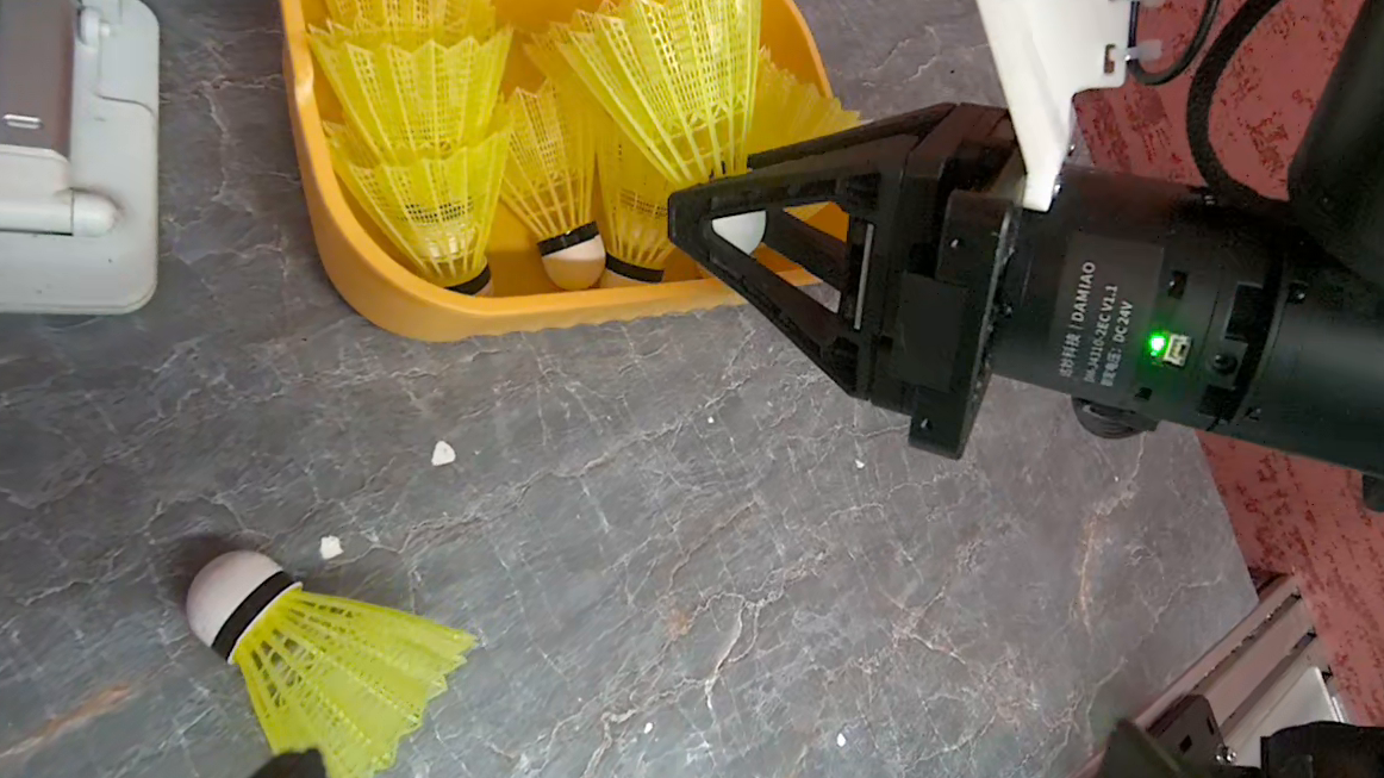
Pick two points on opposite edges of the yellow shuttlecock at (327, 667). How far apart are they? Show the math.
Real size ≈ 7.6 cm
Endpoints: (196, 575), (414, 729)
Size in the image = sqrt((414 - 196)^2 + (729 - 575)^2) = 267 px
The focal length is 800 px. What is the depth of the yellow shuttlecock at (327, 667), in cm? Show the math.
Distance from the camera = focal length * real size / size in the image = 800 * 7.6 / 267 = 22.8 cm
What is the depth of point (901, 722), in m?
0.390
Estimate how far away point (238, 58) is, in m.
0.305
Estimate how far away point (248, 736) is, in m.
0.244
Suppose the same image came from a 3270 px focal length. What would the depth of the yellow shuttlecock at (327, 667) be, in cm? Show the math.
Distance from the camera = focal length * real size / size in the image = 3270 * 7.6 / 267 = 93.1 cm
